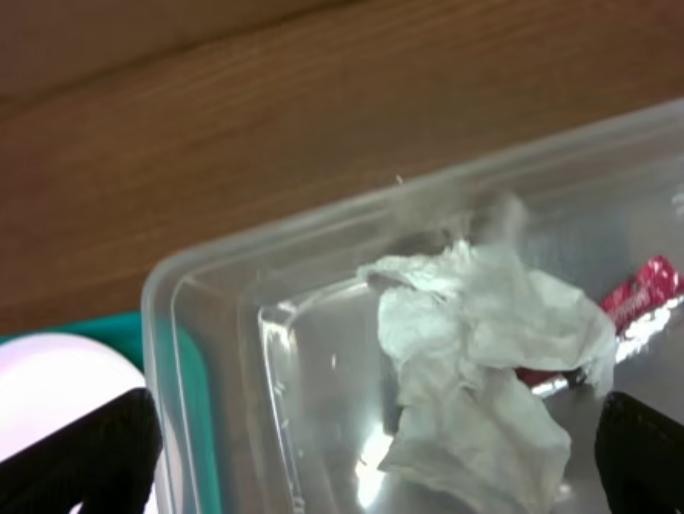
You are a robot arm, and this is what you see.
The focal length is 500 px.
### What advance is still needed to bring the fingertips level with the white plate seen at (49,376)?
16.6 cm

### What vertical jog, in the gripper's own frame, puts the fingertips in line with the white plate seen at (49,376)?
down 13.3 cm

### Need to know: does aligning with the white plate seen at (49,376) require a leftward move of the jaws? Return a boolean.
true

